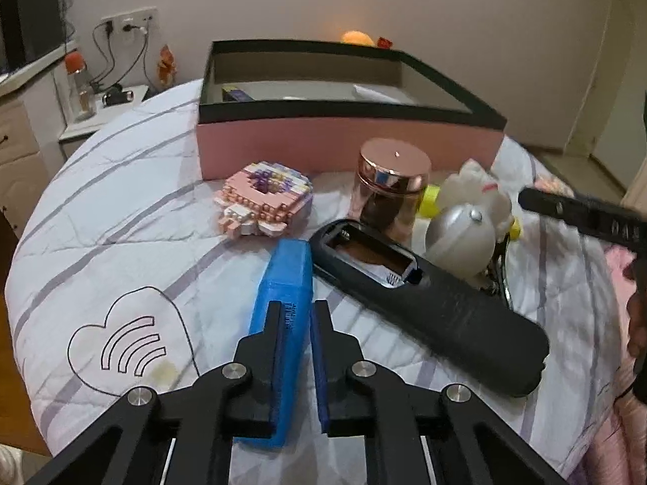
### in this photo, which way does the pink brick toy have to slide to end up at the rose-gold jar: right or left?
right

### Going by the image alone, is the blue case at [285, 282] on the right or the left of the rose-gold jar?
left

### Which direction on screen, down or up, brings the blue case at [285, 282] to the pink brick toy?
up

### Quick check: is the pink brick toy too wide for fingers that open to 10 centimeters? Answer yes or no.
no

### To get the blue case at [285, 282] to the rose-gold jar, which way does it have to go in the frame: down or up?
up

